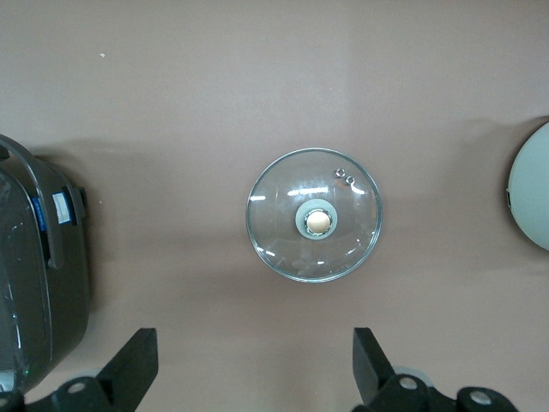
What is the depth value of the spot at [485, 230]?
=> 23.6in
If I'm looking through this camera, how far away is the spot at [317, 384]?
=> 25.4in
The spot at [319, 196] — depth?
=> 23.0in
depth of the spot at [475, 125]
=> 22.4in
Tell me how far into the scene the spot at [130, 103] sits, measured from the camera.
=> 22.0in
